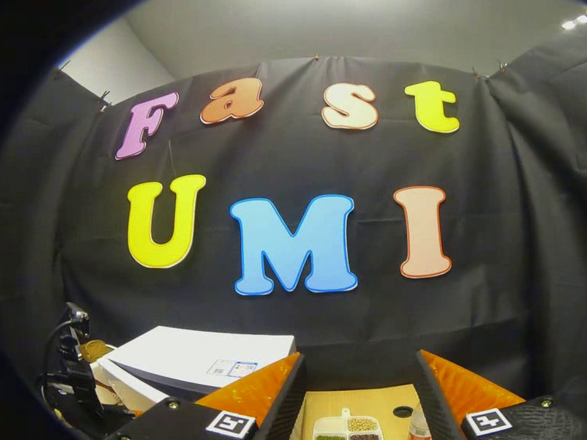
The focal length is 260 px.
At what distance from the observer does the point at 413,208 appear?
0.619 m

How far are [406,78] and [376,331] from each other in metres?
0.959

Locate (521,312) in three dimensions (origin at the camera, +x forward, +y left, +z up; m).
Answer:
(0.467, -0.668, -0.302)

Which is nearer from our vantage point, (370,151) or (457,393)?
(457,393)

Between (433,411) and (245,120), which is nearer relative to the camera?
(433,411)

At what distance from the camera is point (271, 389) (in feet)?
0.311

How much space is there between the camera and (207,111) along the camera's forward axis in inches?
29.89

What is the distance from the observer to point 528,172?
1.623 ft

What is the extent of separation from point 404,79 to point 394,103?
6.51 inches

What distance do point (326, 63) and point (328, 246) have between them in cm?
76.6

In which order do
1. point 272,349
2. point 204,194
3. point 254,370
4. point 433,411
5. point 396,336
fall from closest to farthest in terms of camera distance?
point 433,411 → point 254,370 → point 272,349 → point 396,336 → point 204,194

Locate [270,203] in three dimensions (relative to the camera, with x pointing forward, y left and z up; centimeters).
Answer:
(67.0, 6.2, 5.0)

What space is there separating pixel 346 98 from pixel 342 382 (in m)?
0.978

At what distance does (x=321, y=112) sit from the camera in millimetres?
713

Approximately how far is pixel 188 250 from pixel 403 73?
97.2 cm

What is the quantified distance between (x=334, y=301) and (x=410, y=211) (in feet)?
1.114

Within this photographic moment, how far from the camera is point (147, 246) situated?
26.67 inches

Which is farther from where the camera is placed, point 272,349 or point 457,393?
point 272,349

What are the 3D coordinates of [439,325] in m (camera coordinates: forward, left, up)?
(0.543, -0.389, -0.327)

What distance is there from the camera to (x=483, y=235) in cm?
56.9

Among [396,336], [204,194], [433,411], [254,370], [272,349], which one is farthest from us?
[204,194]

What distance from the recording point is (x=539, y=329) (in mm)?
380

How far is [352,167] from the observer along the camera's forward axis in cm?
66.3
